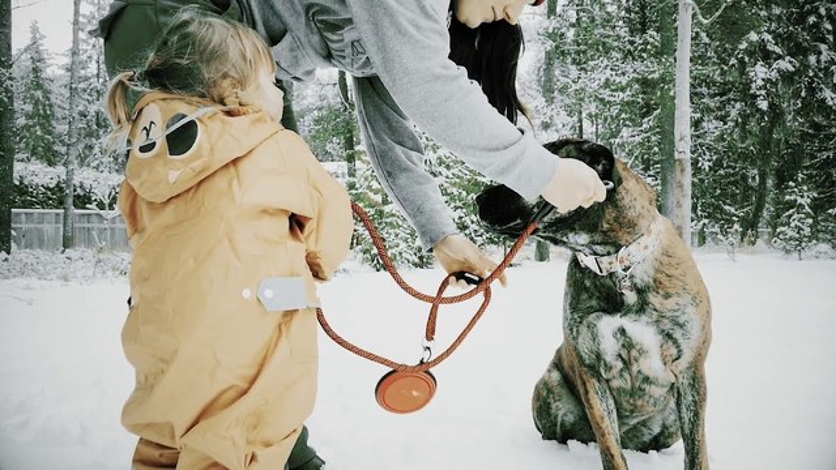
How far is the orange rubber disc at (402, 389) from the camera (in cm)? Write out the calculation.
Edges: (374, 391), (436, 391)
Actual size ~ 9.7 cm
Size in pixels = 436 - 374 = 62 px
Focal length ~ 550 px
Depth = focal length * actual size / size in pixels = 550 * 9.7 / 62 = 86.0 cm
